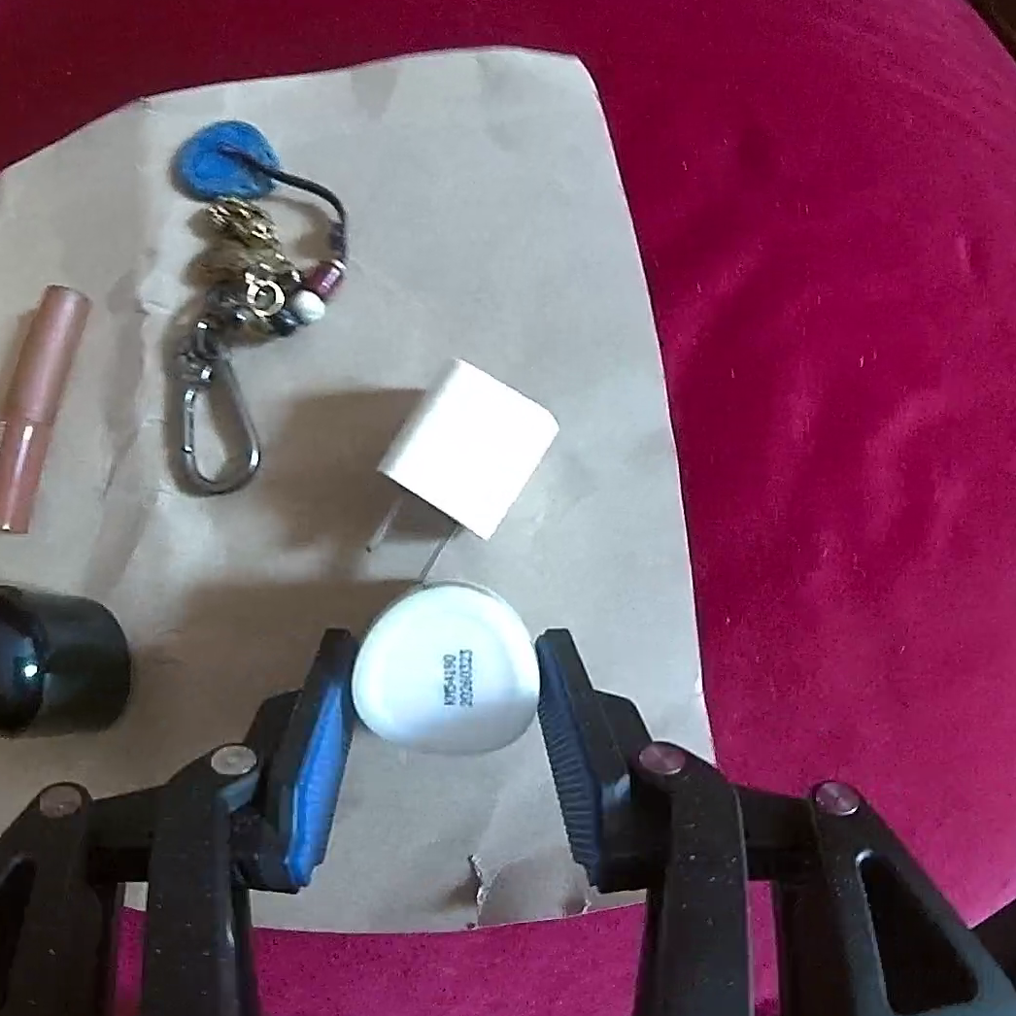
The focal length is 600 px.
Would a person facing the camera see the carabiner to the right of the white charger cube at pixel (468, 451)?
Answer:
Yes
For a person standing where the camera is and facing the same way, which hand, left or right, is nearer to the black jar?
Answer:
Left
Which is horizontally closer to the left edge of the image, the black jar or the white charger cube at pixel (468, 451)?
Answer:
The black jar
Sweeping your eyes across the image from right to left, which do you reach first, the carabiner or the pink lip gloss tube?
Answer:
The carabiner
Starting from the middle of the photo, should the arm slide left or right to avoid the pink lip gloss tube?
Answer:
Right
